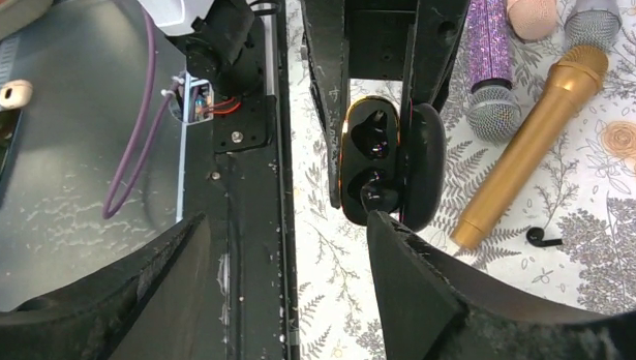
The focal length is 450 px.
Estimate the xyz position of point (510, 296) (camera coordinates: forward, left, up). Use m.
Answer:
(0.081, -0.034, -0.020)

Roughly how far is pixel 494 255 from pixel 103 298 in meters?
0.42

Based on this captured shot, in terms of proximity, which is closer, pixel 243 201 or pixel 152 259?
pixel 152 259

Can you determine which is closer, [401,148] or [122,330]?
[122,330]

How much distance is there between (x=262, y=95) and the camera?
557 millimetres

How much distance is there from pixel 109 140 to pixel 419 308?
603 mm

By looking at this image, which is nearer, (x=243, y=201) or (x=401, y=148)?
(x=401, y=148)

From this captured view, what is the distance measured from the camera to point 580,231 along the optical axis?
42.7 cm

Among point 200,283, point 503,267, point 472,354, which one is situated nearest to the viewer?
point 472,354

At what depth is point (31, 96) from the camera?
67.7 centimetres

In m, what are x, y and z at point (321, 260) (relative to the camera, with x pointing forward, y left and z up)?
(0.474, -0.002, -0.084)

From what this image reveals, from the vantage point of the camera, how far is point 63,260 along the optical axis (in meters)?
0.55

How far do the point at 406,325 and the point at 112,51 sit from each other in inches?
27.57

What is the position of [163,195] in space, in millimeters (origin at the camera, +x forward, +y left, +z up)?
(548, 193, -19)

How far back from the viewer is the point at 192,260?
0.12 metres

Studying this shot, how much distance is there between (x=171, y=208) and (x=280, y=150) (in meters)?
0.15

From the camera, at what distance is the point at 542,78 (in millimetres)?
488

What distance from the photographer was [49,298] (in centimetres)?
7.7

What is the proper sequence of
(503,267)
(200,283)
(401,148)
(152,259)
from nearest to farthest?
(152,259) → (200,283) → (401,148) → (503,267)

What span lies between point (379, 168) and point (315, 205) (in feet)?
1.04

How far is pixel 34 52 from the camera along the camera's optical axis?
2.347 feet

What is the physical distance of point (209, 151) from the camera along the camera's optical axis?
554 millimetres

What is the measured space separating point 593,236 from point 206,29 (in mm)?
417
